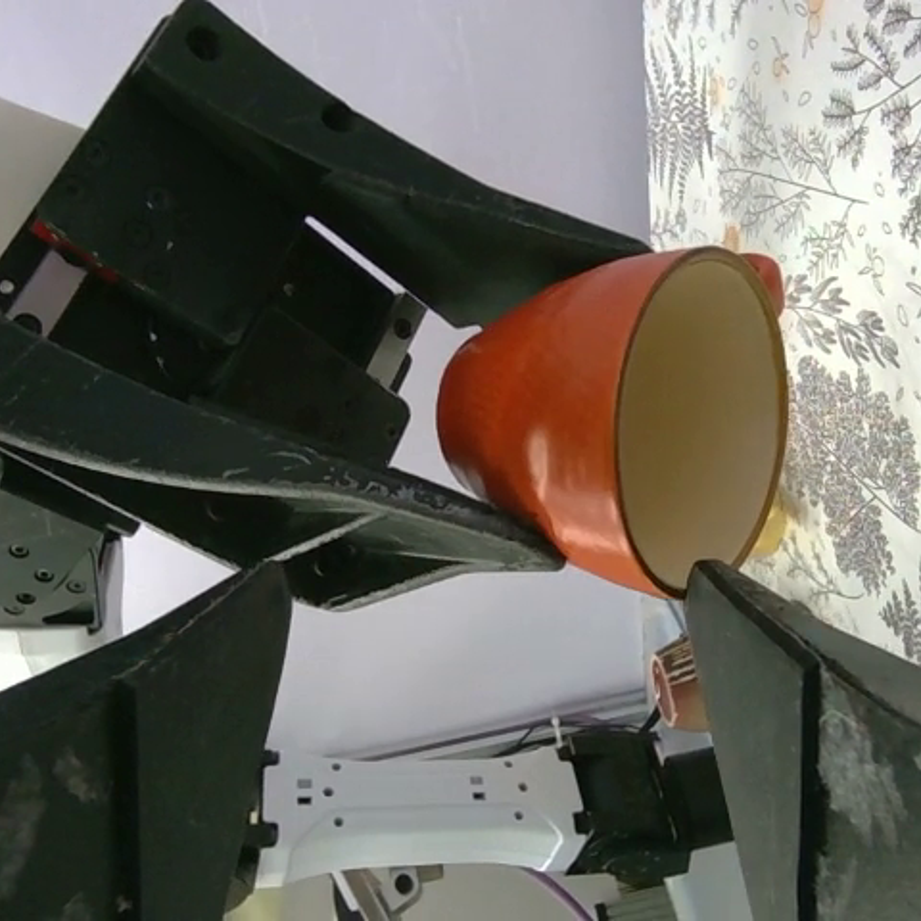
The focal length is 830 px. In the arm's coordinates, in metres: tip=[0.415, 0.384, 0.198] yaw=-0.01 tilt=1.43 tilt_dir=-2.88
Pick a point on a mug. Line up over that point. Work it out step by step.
Mug: at (572, 434)
Spot straight below the gripper: (531, 565)
Error right in the picture ≈ -0.013 m (measured parallel to the ground, though from here the point appears right of the landing spot)
Error up in the picture ≈ 0.024 m
Picture right, in the arm's axes = (cos(yaw), sin(yaw)) = (cos(-0.01), sin(-0.01)) = (1.000, -0.010)
Picture up, in the arm's axes = (-sin(yaw), cos(yaw)) = (0.010, 1.000)
Move = error right * picture right + error up * picture up = -0.013 * (1.000, -0.010) + 0.024 * (0.010, 1.000) = (-0.013, 0.024) m
Target = tip + move = (0.415, 0.384) + (-0.013, 0.024) = (0.402, 0.408) m
Distance to move = sqrt((-0.013)^2 + 0.024^2) = 0.027 m
Lined up before moving (within 0.02 m)? 0.027 >= 0.02, so no
